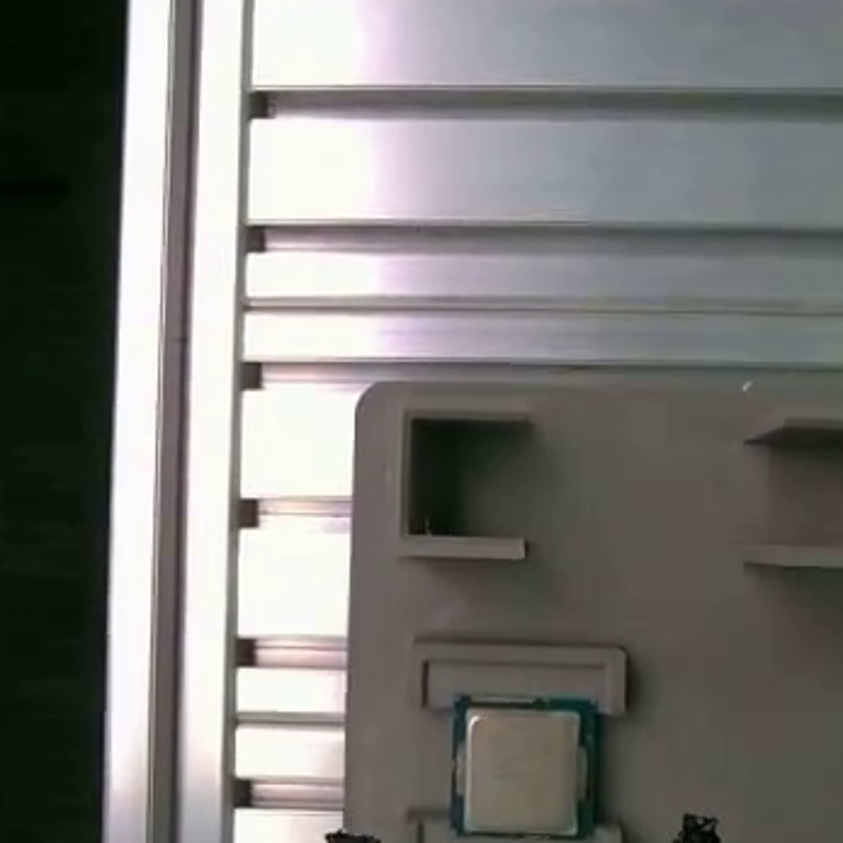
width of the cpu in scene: 3.8 cm
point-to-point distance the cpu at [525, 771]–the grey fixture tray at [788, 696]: 7.6 cm
